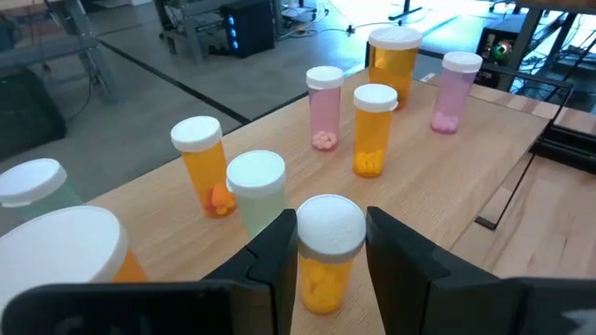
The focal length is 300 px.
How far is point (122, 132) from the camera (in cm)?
211.2
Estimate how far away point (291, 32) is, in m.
3.72
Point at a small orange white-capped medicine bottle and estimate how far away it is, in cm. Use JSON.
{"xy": [331, 223], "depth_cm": 10.7}
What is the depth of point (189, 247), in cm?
17.7
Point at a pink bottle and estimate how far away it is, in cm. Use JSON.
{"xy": [462, 63], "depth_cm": 21.9}
